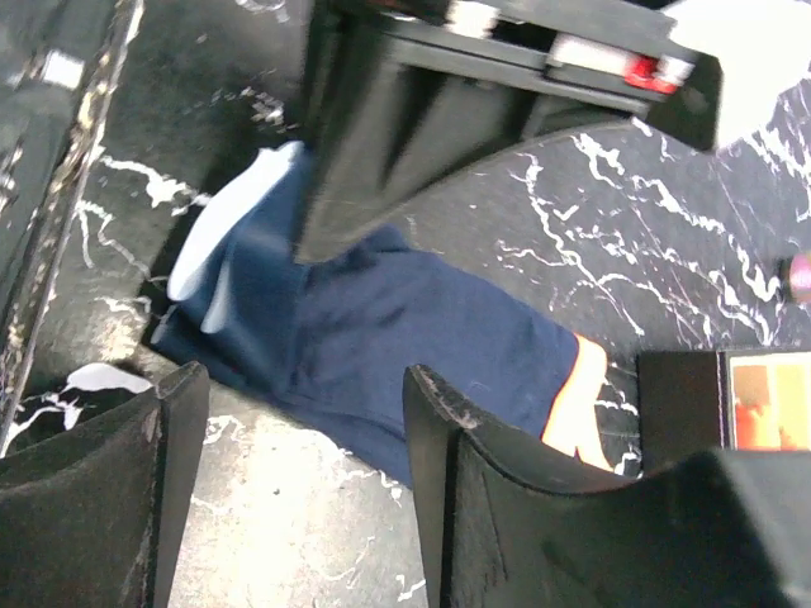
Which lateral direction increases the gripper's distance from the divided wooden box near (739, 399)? left
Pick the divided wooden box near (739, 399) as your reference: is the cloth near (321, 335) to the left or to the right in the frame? left
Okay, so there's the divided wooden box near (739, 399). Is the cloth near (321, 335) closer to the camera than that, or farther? closer
